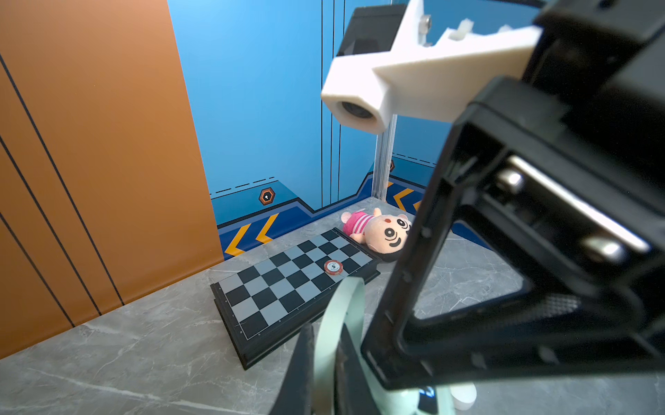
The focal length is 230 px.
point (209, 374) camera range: 347 millimetres
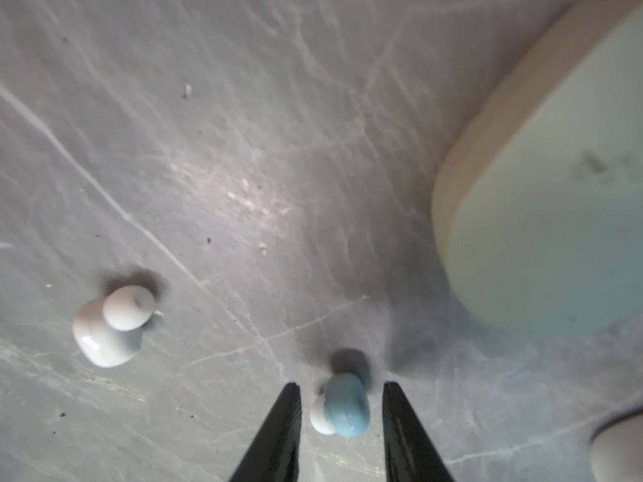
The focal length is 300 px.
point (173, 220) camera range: 84 millimetres
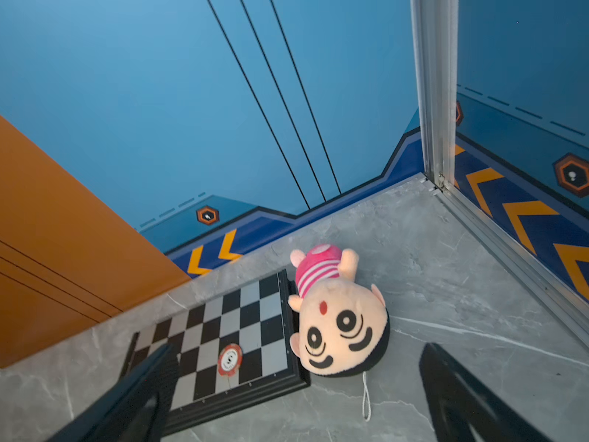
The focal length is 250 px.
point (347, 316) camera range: 275 millimetres
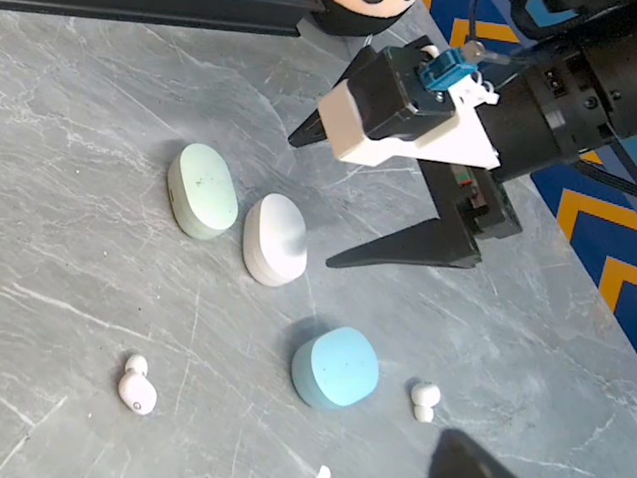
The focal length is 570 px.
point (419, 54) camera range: 276 millimetres
